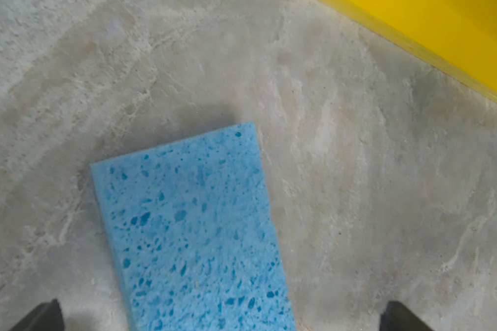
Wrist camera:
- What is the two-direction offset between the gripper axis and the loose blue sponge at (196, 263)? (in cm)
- left by 0.9 cm and down by 2.5 cm
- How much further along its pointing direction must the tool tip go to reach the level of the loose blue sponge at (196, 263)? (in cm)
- 4.3 cm
